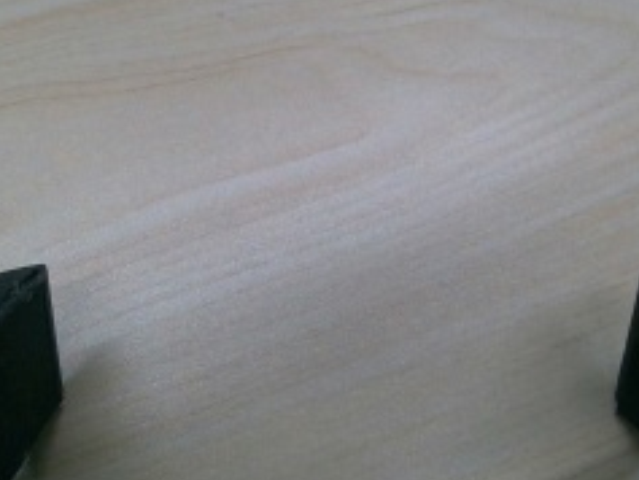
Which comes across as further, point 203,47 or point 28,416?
point 203,47

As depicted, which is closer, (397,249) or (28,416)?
(28,416)

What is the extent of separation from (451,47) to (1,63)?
10.0 cm

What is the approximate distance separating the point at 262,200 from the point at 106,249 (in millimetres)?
30

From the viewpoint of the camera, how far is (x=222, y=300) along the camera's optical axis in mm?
102

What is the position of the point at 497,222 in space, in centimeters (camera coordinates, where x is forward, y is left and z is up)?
(11.2, -3.3, 0.3)

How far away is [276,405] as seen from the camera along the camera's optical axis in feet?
0.306

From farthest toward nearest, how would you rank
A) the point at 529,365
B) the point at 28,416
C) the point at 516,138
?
1. the point at 516,138
2. the point at 529,365
3. the point at 28,416

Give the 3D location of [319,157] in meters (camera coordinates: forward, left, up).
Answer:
(0.117, 0.000, 0.016)

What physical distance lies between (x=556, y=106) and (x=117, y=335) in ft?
0.325

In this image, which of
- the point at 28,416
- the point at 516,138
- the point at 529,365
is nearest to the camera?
the point at 28,416

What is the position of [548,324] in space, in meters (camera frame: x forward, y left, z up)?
(0.102, -0.039, -0.015)

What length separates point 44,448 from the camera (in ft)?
0.290

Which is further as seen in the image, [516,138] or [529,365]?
[516,138]

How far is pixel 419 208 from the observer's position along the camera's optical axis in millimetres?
112

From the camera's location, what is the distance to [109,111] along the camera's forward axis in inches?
4.79

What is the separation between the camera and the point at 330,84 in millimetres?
127

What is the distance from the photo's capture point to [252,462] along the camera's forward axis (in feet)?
0.291

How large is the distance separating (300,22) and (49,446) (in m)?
0.102

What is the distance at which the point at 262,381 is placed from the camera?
0.095 m

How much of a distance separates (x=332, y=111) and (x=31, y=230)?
6.4 cm

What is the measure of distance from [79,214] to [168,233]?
0.018 m

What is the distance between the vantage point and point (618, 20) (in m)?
0.140
